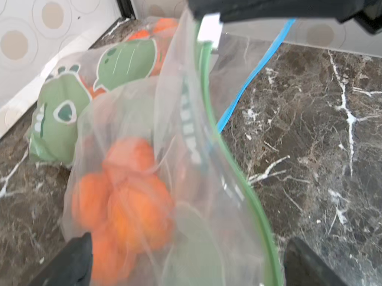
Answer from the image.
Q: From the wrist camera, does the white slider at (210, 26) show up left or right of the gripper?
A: right
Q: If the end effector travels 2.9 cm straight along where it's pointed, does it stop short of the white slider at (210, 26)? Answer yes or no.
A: yes
